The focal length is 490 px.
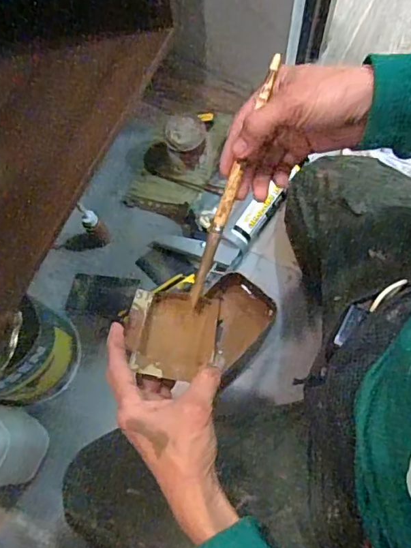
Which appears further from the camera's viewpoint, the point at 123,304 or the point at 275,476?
the point at 123,304

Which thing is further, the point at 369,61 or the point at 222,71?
the point at 222,71

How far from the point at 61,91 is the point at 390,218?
0.505 m

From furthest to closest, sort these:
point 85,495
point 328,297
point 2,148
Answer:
1. point 2,148
2. point 328,297
3. point 85,495

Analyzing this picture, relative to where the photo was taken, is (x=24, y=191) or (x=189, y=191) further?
(x=189, y=191)

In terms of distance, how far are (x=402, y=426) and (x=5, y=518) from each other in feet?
2.144

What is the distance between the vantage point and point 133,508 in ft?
1.868

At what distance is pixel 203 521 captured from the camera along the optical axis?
0.366m

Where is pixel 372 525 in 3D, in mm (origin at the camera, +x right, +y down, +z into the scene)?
(146, 220, 430)

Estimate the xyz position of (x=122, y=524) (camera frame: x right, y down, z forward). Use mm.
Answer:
(-98, 294, 558)

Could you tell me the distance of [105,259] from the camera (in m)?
0.869

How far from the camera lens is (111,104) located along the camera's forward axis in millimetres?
780

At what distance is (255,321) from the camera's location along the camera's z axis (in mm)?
813

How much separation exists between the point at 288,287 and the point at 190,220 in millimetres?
207

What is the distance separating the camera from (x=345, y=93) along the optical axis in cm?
37.6

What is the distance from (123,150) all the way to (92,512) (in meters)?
0.634

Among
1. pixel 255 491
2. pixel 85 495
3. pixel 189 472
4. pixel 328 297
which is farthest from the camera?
pixel 328 297

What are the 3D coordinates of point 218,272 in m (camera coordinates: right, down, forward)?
(0.020, 0.000, 0.831)

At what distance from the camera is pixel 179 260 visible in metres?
0.873

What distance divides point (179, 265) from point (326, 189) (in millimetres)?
279

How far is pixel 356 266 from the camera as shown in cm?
62.8

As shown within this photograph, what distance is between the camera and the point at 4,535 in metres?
0.745

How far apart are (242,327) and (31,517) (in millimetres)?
463
